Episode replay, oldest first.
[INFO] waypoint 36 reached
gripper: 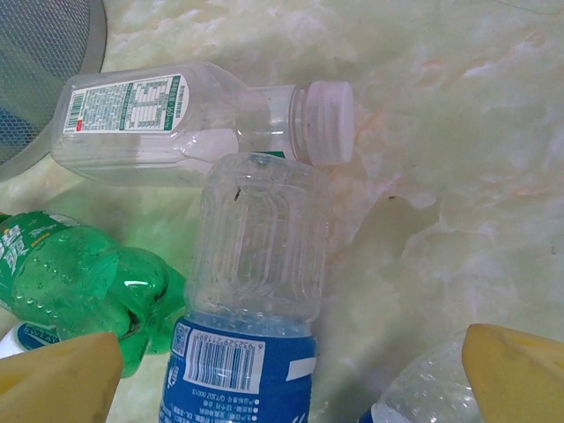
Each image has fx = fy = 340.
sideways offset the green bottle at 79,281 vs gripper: In the left-right direction, the green bottle at 79,281 is displaced from the claw by 9.8 centimeters to the left.
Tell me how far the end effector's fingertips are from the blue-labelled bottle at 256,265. The distance from the fingertips to the blue-labelled bottle at 256,265 is 4.7 centimeters.
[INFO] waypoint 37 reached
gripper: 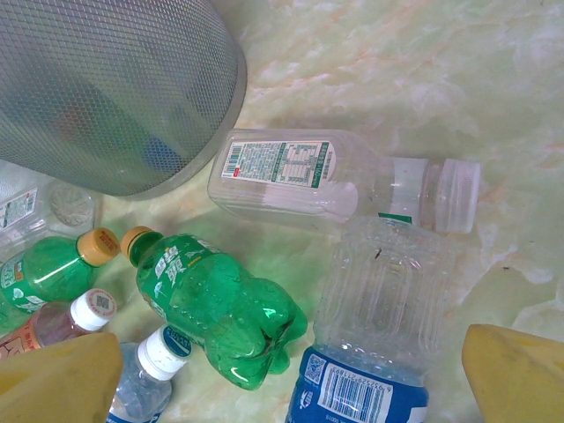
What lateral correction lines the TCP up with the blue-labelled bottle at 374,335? Measured left/right from the fingertips, the blue-labelled bottle at 374,335 sits 4.0 centimeters to the right.
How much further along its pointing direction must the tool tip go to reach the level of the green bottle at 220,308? To be level with the green bottle at 220,308, the gripper must still advance 8.5 centimeters.
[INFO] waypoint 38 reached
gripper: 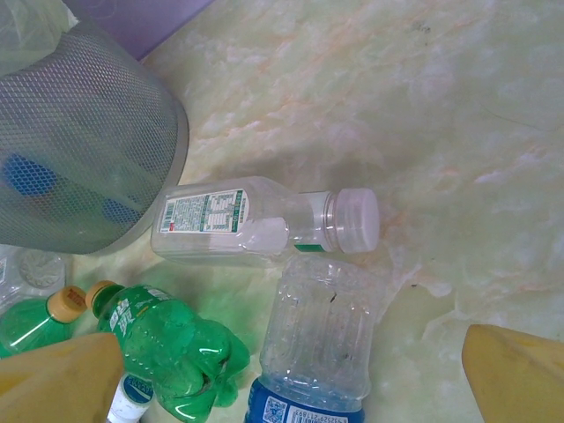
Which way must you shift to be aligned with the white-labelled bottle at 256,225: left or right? The white-labelled bottle at 256,225 is positioned to the gripper's left.
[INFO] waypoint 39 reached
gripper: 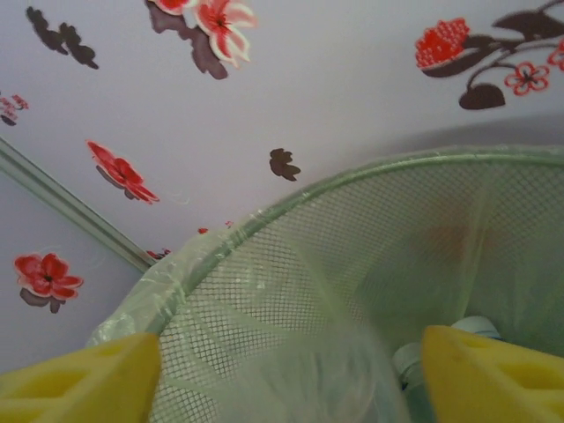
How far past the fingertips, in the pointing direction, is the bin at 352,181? The forward distance from the fingertips along the approach axis to the bin at 352,181 is 10.2 centimeters.
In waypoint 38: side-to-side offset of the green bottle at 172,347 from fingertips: The left/right gap between the gripper fingers and the green bottle at 172,347 measures 7.3 centimeters to the left.
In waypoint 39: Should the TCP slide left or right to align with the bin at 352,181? Horizontally, the bin at 352,181 is offset from the gripper to the right.
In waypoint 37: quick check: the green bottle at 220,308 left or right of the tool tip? The lateral correction needed for the green bottle at 220,308 is to the left.
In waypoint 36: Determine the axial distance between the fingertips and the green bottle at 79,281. The forward distance from the fingertips along the approach axis to the green bottle at 79,281 is 6.2 centimeters.
